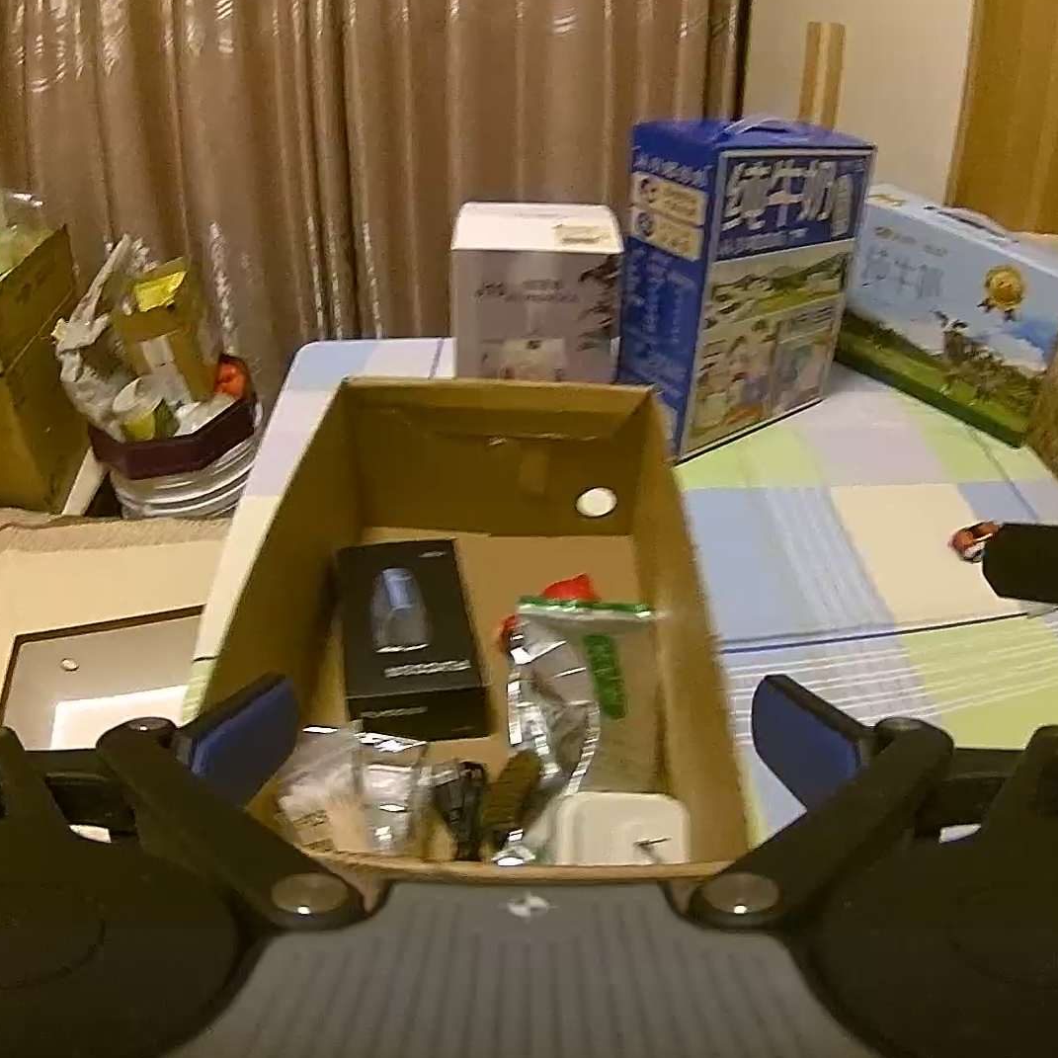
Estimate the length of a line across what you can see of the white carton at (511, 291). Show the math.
Actual size: about 13.9 cm
Endpoints: (449, 289), (620, 295)
Size in the image = sqrt((620 - 449)^2 + (295 - 289)^2) = 171 px
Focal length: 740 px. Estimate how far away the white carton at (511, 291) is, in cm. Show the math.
Distance from the camera = focal length * actual size / size in the image = 740 * 13.9 / 171 = 60.2 cm
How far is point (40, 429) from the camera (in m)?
1.007
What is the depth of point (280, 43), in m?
1.284
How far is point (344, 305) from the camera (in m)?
1.644
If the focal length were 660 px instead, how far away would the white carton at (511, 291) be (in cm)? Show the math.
Distance from the camera = focal length * actual size / size in the image = 660 * 13.9 / 171 = 53.6 cm
